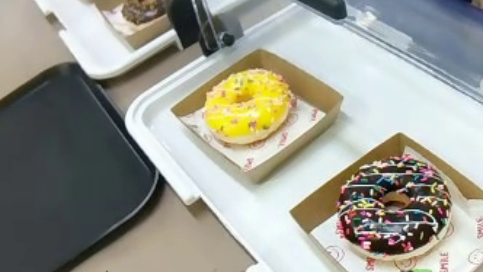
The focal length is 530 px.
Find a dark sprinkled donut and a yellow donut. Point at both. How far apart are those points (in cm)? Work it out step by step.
Dark sprinkled donut: pixel (396, 205), depth ≈ 42.1 cm
Yellow donut: pixel (248, 106), depth ≈ 53.2 cm
Offset across the image ≈ 15.4 cm
Depth offset = 53.2 - 42.1 = 11.1 cm
Total distance = sqrt(offset across the image^2 + depth offset^2) = sqrt(15.4^2 + 11.1^2) = 19.0 cm
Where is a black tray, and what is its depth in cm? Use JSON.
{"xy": [44, 173], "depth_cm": 58.8}
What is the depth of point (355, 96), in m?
0.57
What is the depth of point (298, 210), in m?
0.45
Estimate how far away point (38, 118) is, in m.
0.66
